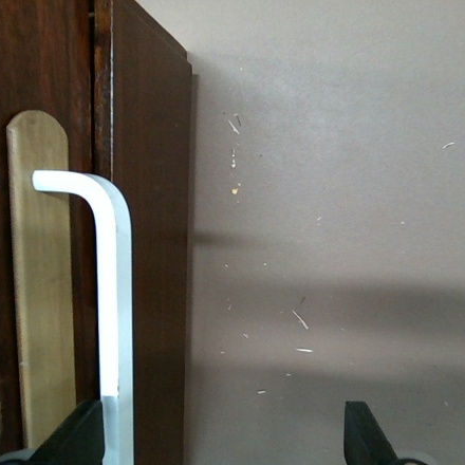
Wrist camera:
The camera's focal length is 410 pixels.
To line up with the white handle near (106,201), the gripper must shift left.
